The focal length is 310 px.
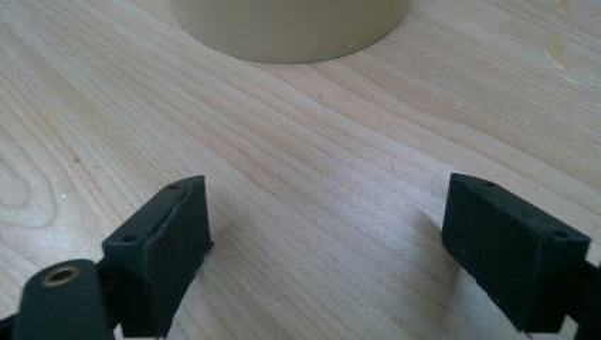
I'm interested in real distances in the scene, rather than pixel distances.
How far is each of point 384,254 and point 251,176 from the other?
0.053 meters

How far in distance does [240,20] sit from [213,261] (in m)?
0.096

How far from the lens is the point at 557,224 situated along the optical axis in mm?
61

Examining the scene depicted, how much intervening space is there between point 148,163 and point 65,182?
0.029 meters

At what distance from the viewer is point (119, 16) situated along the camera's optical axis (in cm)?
15.9

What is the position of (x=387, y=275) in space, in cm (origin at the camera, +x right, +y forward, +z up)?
(2.7, 9.6, -3.3)

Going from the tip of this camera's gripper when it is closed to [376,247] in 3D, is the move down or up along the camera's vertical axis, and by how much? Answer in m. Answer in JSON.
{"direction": "down", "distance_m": 0.019}

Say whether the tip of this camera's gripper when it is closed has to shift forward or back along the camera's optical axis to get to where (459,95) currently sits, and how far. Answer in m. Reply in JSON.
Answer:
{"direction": "forward", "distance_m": 0.020}

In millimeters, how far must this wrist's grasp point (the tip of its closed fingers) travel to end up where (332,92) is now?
45

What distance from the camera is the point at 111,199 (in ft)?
0.356

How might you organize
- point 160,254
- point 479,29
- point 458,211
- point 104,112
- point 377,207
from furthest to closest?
1. point 479,29
2. point 104,112
3. point 377,207
4. point 458,211
5. point 160,254

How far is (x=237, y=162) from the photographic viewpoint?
0.116 meters

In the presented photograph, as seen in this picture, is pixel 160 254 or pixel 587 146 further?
pixel 587 146

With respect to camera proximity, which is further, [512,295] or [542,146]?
[542,146]

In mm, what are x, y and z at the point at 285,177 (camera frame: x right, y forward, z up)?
(-5, 113, -3)

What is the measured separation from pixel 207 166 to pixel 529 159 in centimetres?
12.2

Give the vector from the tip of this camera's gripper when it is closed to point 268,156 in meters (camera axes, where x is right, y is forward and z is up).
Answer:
(-0.021, 0.005, 0.012)

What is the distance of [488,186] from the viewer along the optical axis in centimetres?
7.8

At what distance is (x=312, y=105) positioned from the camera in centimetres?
13.0

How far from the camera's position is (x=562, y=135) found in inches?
4.81

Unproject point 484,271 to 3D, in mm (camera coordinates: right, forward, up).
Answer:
(44, 73, -24)

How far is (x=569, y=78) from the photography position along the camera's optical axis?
137 millimetres

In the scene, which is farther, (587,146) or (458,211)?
(587,146)

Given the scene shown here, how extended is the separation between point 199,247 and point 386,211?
62 millimetres

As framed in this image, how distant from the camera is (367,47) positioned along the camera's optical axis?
0.147 metres

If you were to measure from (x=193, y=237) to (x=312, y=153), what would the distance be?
0.183 ft

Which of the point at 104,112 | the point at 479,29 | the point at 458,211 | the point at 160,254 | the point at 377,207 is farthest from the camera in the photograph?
the point at 479,29
